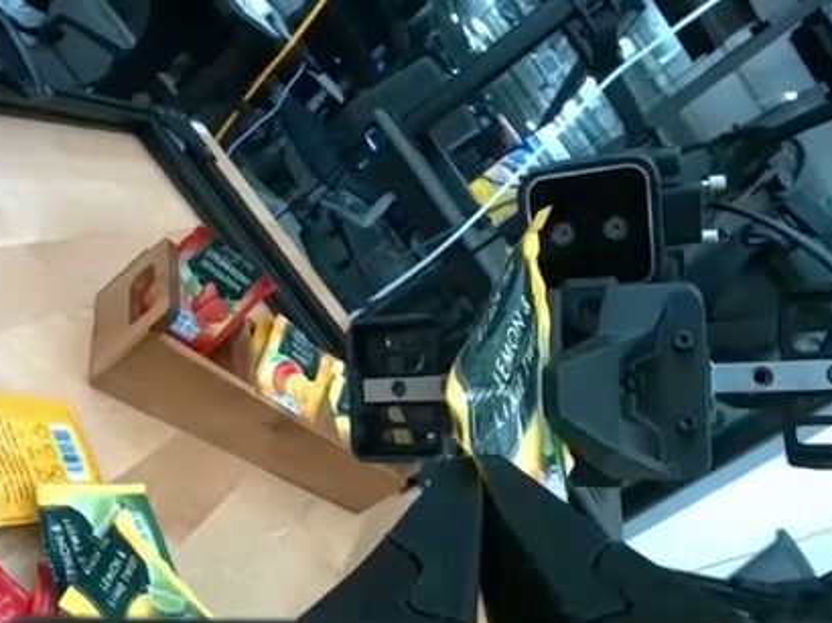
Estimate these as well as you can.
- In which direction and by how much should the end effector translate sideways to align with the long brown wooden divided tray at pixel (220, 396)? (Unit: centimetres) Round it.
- left: 12 centimetres
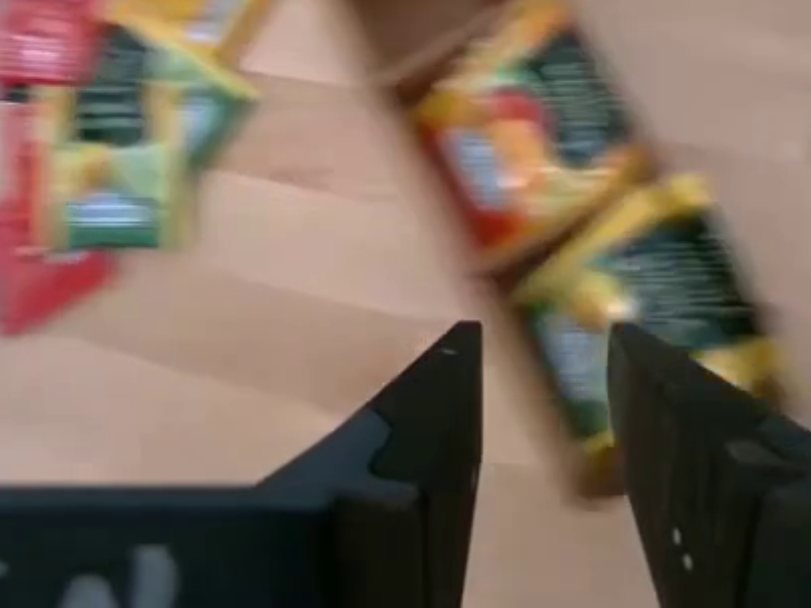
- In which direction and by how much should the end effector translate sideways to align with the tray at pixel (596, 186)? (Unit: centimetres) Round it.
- right: 2 centimetres
